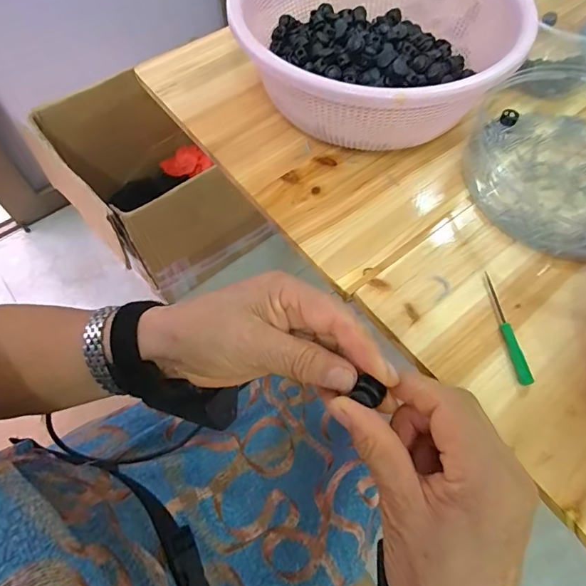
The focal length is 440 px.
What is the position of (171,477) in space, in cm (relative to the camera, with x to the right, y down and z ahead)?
(-11.5, 17.5, 43.3)

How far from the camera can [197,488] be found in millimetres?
447

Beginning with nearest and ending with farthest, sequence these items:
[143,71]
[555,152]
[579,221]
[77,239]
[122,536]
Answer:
[122,536], [579,221], [555,152], [143,71], [77,239]

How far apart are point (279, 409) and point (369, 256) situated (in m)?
0.287

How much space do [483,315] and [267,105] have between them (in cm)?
32.2

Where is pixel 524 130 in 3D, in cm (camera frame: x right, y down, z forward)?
(24.4, -17.1, 45.3)

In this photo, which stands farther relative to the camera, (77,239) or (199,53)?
(77,239)

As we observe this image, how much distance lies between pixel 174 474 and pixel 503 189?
1.374ft

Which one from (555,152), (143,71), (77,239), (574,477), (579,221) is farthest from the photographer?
(77,239)

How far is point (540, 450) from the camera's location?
1.013 ft

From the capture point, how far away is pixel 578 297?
36.8 centimetres

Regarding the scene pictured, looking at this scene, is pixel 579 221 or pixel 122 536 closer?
pixel 122 536

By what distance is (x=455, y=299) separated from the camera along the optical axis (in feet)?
1.198

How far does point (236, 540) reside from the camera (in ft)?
1.472

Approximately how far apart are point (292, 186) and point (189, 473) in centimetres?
30.4

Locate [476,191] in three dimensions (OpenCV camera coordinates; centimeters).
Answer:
(17.8, -9.9, 42.0)

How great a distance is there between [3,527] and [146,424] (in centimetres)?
27.1

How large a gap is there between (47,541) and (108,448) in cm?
23.4

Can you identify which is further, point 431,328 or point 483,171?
point 483,171

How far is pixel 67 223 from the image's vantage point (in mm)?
1391

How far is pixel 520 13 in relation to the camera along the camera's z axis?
1.267 ft

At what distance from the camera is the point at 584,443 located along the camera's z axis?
30.9 cm

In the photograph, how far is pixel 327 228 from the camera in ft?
1.329
